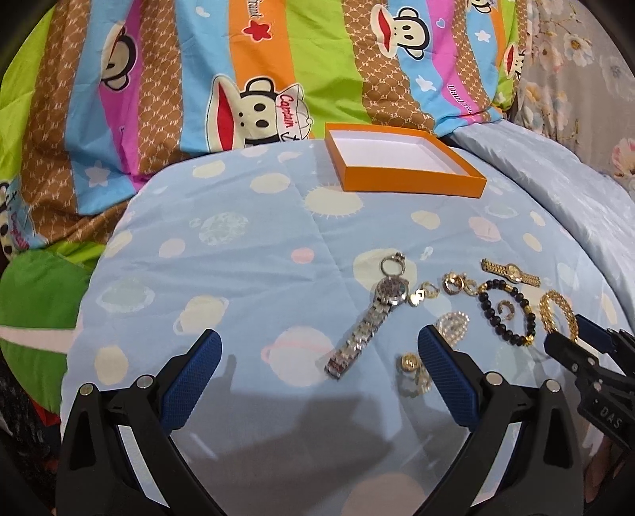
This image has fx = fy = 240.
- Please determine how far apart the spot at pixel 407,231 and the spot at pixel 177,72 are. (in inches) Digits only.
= 21.0
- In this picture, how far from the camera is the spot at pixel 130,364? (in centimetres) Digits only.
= 12.4
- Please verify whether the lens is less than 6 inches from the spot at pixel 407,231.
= No
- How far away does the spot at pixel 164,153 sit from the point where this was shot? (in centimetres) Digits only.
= 37.9
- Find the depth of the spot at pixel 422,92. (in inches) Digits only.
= 18.8
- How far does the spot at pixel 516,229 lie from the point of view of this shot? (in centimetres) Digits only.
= 24.0
